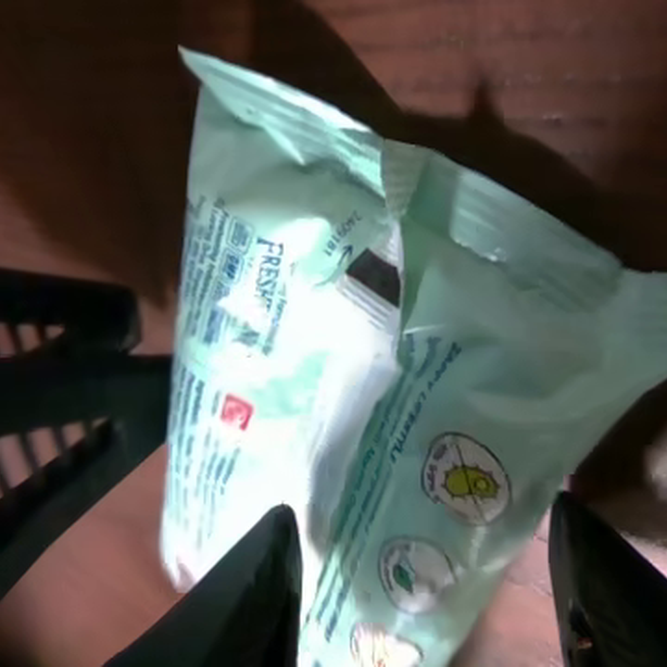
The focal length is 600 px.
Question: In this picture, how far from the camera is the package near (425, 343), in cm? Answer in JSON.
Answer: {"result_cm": 8.1}

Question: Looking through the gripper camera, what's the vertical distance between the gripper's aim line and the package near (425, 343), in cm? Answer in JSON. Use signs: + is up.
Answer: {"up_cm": 3.6}

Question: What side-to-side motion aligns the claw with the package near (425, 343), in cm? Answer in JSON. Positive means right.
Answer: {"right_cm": 0.2}

